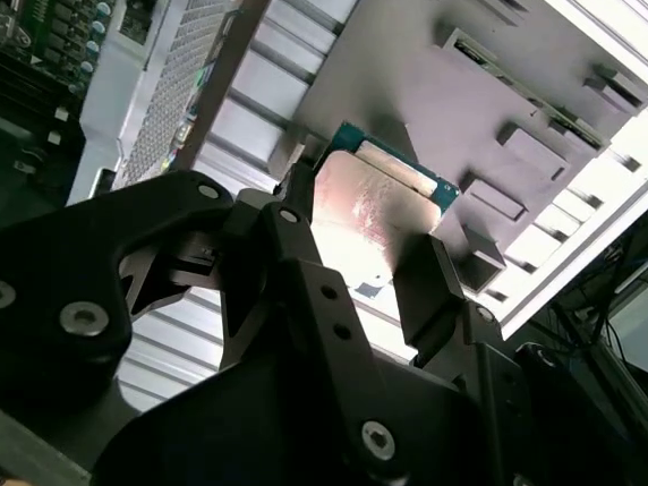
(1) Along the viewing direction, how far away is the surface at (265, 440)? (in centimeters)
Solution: Its depth is about 6.5 cm.
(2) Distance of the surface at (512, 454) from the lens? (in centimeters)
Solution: The camera is 7.3 cm from the surface at (512, 454).
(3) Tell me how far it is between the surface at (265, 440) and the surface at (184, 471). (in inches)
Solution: 0.5 in or so.
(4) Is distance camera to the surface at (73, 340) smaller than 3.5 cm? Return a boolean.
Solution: False
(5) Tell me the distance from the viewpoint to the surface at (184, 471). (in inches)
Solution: Maybe 2.2 in.
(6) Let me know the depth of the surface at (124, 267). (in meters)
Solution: Somewhere near 0.085 m.
